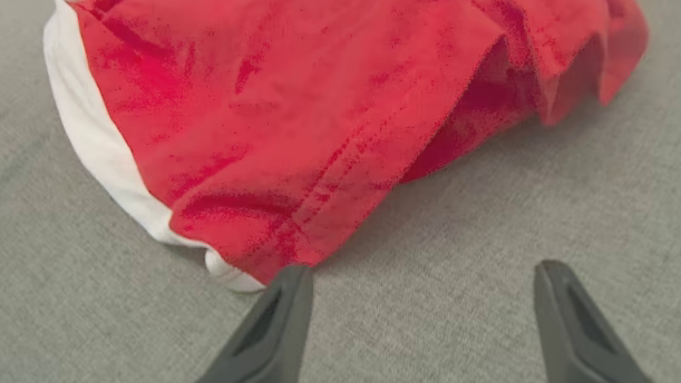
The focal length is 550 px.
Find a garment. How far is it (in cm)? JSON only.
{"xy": [275, 85], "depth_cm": 18.9}
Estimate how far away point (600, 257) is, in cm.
17.1
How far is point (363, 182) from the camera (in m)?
0.162
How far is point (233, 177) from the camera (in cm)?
17.5
